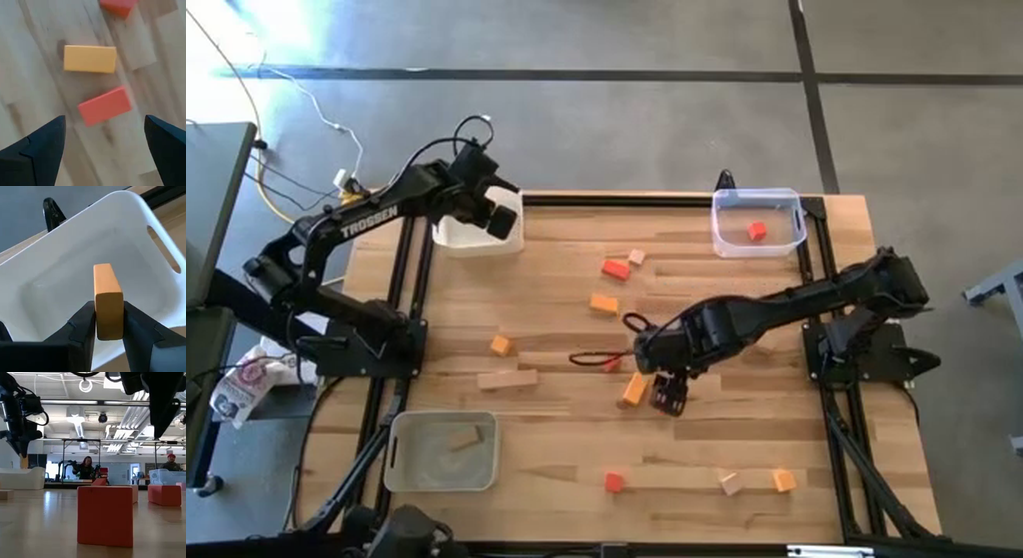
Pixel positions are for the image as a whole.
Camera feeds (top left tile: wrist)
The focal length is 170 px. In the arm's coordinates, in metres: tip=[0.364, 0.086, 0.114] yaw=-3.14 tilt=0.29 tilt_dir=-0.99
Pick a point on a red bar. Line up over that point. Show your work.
Red bar: pixel (104, 105)
Spot straight below the gripper: (112, 99)
Gap right in the image ≈ -0.009 m
Gap up in the image ≈ -0.007 m
Image right, in the arm's axes = (cos(yaw), sin(yaw)) = (cos(-3.14), sin(-3.14)) = (-1.000, -0.002)
Image up, in the arm's axes = (-sin(yaw), cos(yaw)) = (0.002, -1.000)
Move = gap right · image right + gap up · image up = -0.009 · (-1.000, -0.002) + (-0.007) · (0.002, -1.000) = (0.009, 0.007) m
Goal = tip + move = (0.364, 0.086) + (0.009, 0.007) = (0.373, 0.093) m
Length of the move = √(0.009² + 0.007²) = 0.011 m
Lined up already (within 0.02 m)? 0.011 < 0.02, so yes
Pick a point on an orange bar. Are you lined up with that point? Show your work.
Orange bar: pixel (90, 58)
Spot straight below the gripper: (112, 99)
Gap right in the image ≈ -0.026 m
Gap up in the image ≈ 0.048 m
Image right, in the arm's axes = (cos(yaw), sin(yaw)) = (cos(-3.14), sin(-3.14)) = (-1.000, -0.002)
Image up, in the arm's axes = (-sin(yaw), cos(yaw)) = (0.002, -1.000)
Move = gap right · image right + gap up · image up = -0.026 · (-1.000, -0.002) + 0.048 · (0.002, -1.000) = (0.026, -0.048) m
Goal = tip + move = (0.364, 0.086) + (0.026, -0.048) = (0.390, 0.038) m
Length of the move = √(0.026² + (-0.048)²) = 0.055 m
Lined up (within 0.02 m)? 0.055 ≥ 0.02, so no
